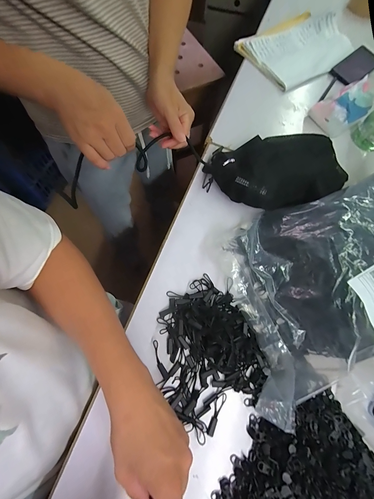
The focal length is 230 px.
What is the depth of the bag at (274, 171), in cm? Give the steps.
Edges: (202, 170), (333, 147)
True span ≈ 25.9 cm
Span in the image = √((333 - 202)² + (170 - 147)²) = 133 px
Distance from the camera = focal length × true span / span in the image = 230 × 25.9 / 133 = 44.8 cm
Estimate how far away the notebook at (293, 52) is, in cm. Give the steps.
Edges: (241, 55), (334, 13)
True span ≈ 28.7 cm
Span in the image = √((334 - 241)² + (55 - 13)²) = 102 px
Distance from the camera = focal length × true span / span in the image = 230 × 28.7 / 102 = 64.7 cm
